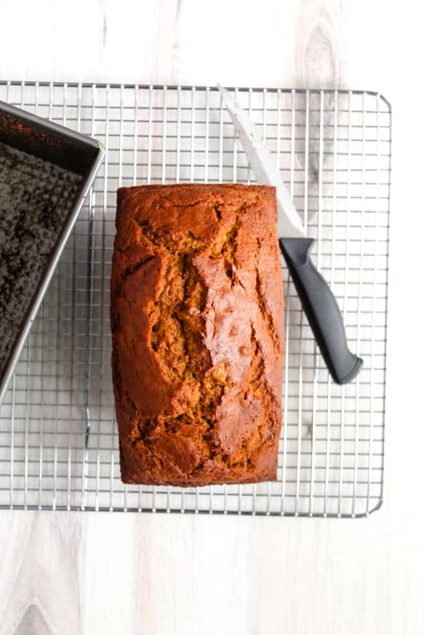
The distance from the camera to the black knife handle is 735 millimeters.
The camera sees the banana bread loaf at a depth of 660 millimeters.
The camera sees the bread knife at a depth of 737 millimeters.
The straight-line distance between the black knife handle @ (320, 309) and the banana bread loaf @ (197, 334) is 122 millimeters.
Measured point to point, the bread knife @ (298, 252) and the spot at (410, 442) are 187 millimeters apart.
